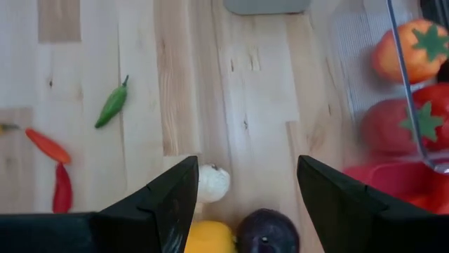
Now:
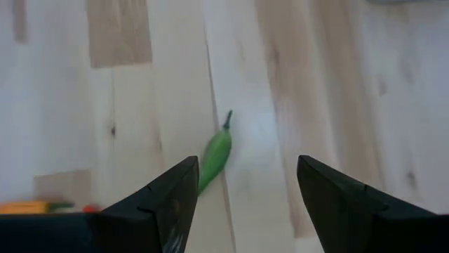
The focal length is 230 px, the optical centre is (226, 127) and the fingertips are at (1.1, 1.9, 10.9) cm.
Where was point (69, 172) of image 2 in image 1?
[17, 108]
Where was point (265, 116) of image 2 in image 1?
[152, 81]
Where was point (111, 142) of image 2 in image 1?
[48, 91]
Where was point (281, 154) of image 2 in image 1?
[160, 105]
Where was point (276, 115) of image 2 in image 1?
[159, 81]
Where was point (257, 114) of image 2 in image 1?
[146, 80]
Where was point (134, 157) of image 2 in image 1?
[63, 101]
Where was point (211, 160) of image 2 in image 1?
[112, 104]
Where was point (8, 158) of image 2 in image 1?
out of view
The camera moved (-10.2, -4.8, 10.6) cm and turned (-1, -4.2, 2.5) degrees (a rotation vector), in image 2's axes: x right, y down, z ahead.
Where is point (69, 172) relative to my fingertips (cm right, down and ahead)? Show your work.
Same point in image 1: (17, 108)
Lens distortion: small
Without the rotation = (17, 108) rotated by (1, 4.2, -2.5) degrees = (45, 113)
Parallax in y = 113 − 172 = -59 px
Pixels from centre = 113 − 127 = -14 px
Depth = (focal length × move down − pixels from centre × move ahead) ÷ parallax = (230 × (-4.8) − (-14) × 10.6) ÷ (-59) = (-1104 − (-148.4)) ÷ (-59) = -955.6 ÷ (-59) = 16.2 cm
Right of the camera ≈ -11.3 cm
Down from the camera ≈ 3.2 cm
Offset = (right, down, depth) − fingertips = (-11.3, 3.2, 16.2) − (1.1, 1.9, 10.9) = (-12.4, 1.3, 5.3) cm
Between the fingers? no
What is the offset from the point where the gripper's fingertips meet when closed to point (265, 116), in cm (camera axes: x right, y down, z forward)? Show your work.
Same point in image 1: (152, 81)
Lens distortion: small
Without the rotation = (152, 81) rotated by (1, 4.2, -2.5) degrees = (168, 81)
Parallax in x = 168 − 265 = -97 px
Pixels from centre = 168 − 226 = -58 px
Depth = (focal length × move right − pixels from centre × move ahead) ÷ parallax = (230 × (-10.2) − (-58) × 10.6) ÷ (-97) = (-2346 − (-614.8)) ÷ (-97) = -1731.2 ÷ (-97) = 17.8 cm
Right of the camera = (x − centre x) × depth ÷ focal length = (265 − 226) × 17.8 ÷ 230 = 3.0 cm
Down from the camera = (y − centre y) × depth ÷ focal length = (116 − 127) × 17.8 ÷ 230 = -0.9 cm
Offset = (right, down, depth) − fingertips = (3.0, -0.9, 17.8) − (1.1, 1.9, 10.9) = (1.9, -2.8, 6.9) cm
Between the fingers? no
